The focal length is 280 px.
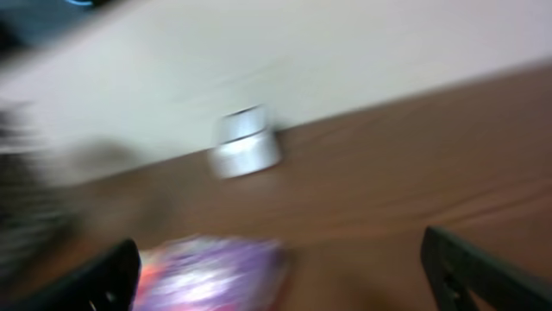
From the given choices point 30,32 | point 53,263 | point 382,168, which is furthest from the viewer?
point 30,32

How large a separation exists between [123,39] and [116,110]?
0.198 meters

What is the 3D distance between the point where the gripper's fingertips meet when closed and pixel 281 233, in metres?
0.273

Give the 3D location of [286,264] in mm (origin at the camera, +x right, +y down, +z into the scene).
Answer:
(15, 125, 316)

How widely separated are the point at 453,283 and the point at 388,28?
0.512 m

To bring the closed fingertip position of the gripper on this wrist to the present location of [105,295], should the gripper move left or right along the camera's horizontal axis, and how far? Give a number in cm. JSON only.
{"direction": "left", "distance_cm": 4.7}

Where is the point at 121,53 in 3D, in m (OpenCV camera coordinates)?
(-0.352, -0.234, 0.642)

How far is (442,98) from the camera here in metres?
0.467

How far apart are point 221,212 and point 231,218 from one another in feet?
0.110

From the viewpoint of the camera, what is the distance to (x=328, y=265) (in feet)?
0.961

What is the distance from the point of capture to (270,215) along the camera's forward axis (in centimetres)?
40.1

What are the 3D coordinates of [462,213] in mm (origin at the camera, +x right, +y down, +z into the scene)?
(190, 60, 279)

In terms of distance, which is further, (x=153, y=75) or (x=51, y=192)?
(x=153, y=75)

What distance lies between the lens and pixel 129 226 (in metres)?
0.543

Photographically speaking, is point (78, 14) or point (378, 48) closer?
point (378, 48)

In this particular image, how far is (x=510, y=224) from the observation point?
25.1 centimetres

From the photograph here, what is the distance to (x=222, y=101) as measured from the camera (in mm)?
657

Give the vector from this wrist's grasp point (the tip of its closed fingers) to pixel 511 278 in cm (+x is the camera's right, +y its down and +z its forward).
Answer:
(5.2, -0.8, -3.5)

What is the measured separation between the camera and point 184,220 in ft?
1.579

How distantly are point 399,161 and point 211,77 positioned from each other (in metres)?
0.437

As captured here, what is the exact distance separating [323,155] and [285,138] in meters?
0.132

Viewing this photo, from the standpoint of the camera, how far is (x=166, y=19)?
0.578 metres

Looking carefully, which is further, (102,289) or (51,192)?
(51,192)

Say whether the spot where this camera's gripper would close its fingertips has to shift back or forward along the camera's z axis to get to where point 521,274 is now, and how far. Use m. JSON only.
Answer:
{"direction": "back", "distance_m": 0.033}

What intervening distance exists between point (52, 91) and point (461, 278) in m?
0.950

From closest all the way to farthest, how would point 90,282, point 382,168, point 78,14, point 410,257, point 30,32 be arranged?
point 90,282 < point 410,257 < point 382,168 < point 78,14 < point 30,32

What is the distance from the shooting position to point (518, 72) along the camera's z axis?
0.436 meters
